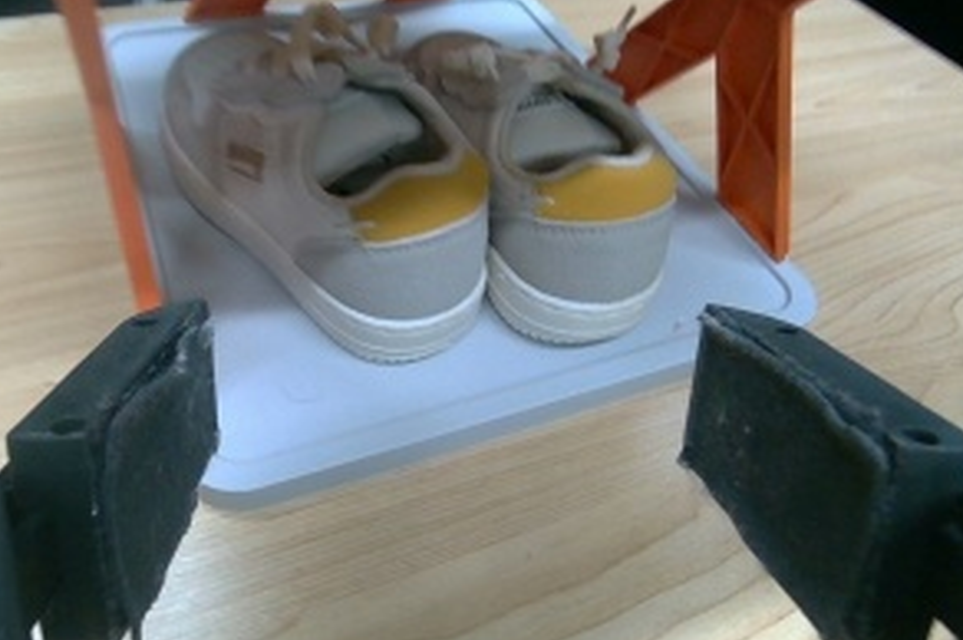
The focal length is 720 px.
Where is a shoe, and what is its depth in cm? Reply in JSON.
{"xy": [328, 166], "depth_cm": 21.9}
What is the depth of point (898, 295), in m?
0.292
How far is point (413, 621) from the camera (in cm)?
19.4
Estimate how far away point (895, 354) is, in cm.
27.2
